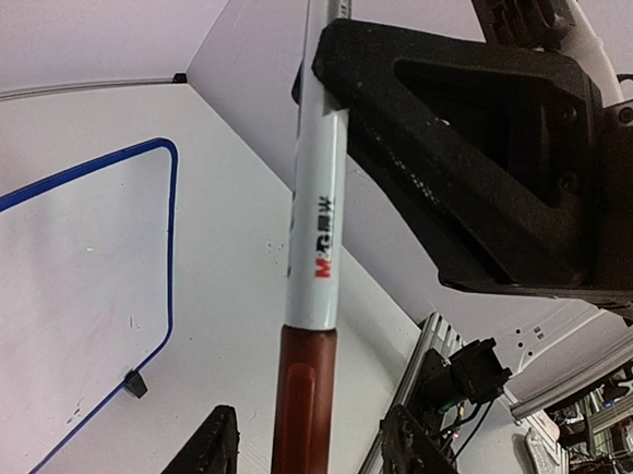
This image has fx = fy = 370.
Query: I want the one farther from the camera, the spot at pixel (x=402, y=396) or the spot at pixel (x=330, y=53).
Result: spot at pixel (x=402, y=396)
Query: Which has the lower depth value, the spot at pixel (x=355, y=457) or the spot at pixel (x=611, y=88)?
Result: spot at pixel (x=611, y=88)
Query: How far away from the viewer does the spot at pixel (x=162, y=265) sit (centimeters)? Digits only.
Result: 28.8
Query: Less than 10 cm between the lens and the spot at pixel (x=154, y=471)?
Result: nope
